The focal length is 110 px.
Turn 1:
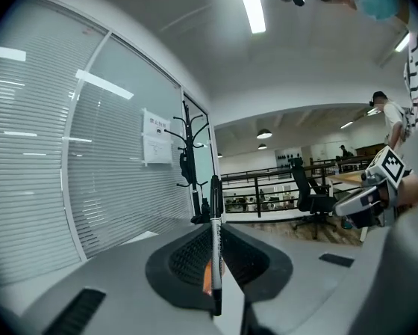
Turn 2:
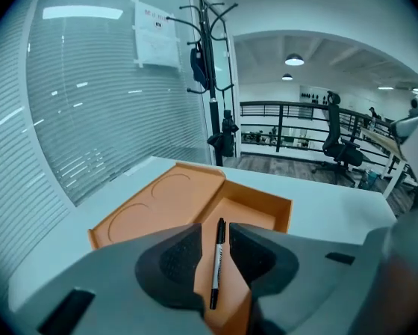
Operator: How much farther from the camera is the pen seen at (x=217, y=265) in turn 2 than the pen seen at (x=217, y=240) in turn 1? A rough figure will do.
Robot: 3 cm
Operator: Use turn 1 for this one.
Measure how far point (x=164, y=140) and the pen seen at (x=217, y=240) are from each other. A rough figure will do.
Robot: 108 cm
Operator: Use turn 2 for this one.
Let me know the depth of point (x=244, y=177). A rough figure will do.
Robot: 33 cm
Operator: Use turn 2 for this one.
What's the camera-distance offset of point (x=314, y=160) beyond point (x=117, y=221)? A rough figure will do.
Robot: 132 cm
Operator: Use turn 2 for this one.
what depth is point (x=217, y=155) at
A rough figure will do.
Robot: 77 cm
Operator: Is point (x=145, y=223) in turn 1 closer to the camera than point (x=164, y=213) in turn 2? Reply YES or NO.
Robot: NO
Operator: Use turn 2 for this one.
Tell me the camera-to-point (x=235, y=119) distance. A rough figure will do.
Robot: 177 cm
